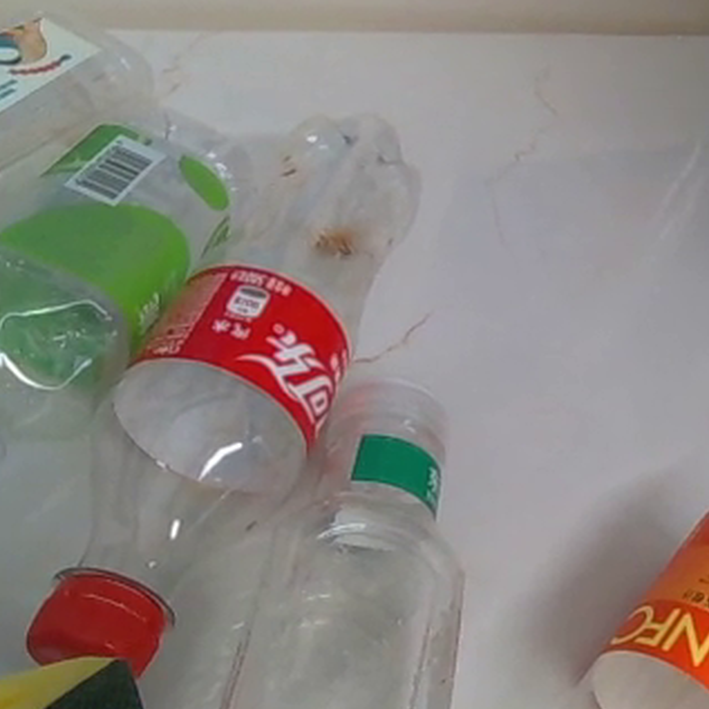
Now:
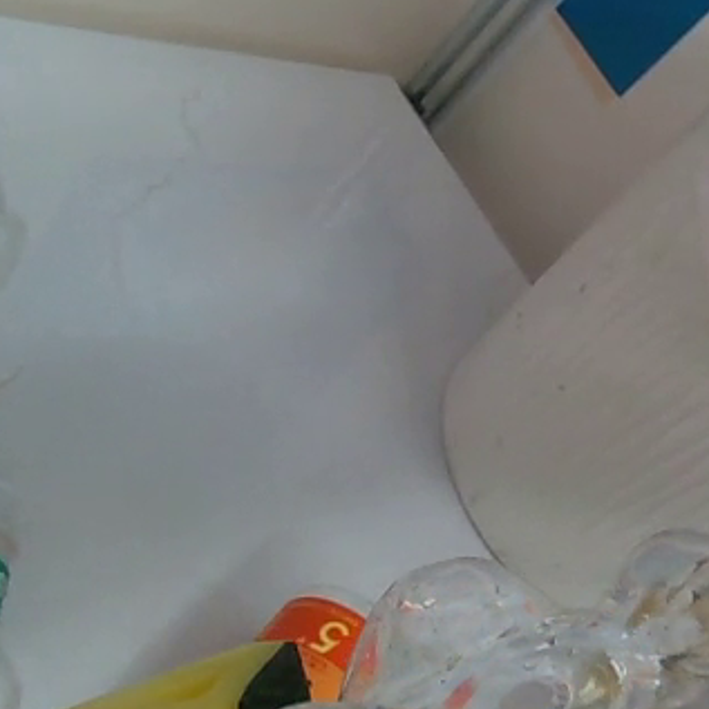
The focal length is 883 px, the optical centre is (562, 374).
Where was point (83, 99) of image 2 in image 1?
[453, 88]
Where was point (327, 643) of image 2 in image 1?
out of view
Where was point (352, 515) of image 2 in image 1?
out of view
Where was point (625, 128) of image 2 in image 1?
out of view
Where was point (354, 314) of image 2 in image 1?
out of view
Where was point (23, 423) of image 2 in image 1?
[436, 360]
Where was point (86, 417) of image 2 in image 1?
[488, 354]
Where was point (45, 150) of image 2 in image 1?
[428, 133]
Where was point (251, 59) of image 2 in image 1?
[592, 38]
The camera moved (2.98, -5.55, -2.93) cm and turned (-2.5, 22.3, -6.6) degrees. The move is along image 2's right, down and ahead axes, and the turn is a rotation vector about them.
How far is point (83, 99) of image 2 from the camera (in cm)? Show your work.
Match in image 1: (453, 88)
Lens distortion: small
Corrected for the turn = (453, 88) rotated by (2.5, -22.3, 6.6) degrees = (105, -30)
Parallax in y = -30 − 99 = -129 px
Pixels from centre = -30 − 374 = -404 px
Depth = (focal length × move down − pixels from centre × move ahead) / parallax = (883 × (-5.55) − (-404) × (-2.93)) / (-129) = (-4900.65 − 1183.72) / (-129) = -6084.37 / (-129) = 47.2 cm
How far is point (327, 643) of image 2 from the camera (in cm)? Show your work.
Match in image 1: out of view, so can't triangulate
Depth by eye ≈ 32.7 cm
